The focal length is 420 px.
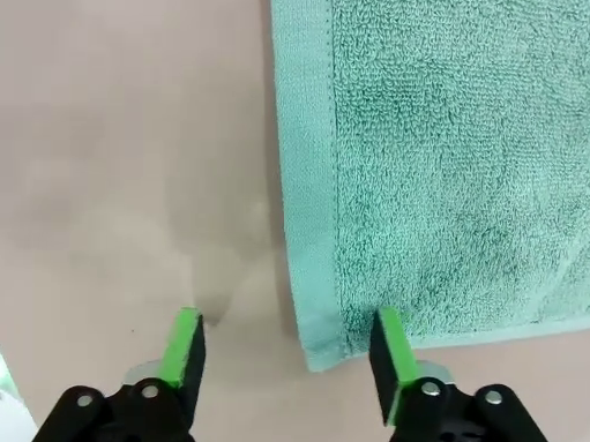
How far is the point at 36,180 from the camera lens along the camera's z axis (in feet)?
0.438

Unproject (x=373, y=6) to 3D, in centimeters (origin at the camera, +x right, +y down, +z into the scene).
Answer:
(2.4, -6.3, 11.1)

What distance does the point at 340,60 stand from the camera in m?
0.120

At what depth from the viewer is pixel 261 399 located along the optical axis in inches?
6.83

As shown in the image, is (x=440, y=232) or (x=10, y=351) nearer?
(x=440, y=232)

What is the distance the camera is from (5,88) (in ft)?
0.392

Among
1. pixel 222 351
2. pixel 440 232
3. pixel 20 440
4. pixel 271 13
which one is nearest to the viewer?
pixel 271 13

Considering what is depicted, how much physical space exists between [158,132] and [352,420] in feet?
0.491

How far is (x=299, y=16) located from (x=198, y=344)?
10.4 cm

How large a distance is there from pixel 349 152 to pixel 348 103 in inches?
0.61

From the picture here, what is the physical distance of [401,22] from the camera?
11.4cm

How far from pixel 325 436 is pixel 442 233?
4.49 inches

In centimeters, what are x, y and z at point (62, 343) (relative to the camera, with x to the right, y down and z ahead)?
(-10.4, 5.6, 16.4)

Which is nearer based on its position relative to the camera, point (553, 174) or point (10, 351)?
point (553, 174)

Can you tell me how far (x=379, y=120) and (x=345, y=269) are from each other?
0.175 ft

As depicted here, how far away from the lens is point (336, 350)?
159 millimetres

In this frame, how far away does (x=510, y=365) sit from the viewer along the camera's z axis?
0.548 ft

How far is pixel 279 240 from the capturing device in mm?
143

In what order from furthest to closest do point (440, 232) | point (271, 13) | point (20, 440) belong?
point (20, 440) > point (440, 232) > point (271, 13)

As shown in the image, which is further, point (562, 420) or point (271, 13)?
point (562, 420)

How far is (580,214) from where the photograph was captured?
0.138 m

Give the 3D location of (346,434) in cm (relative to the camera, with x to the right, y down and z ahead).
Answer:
(2.6, 10.3, 18.3)
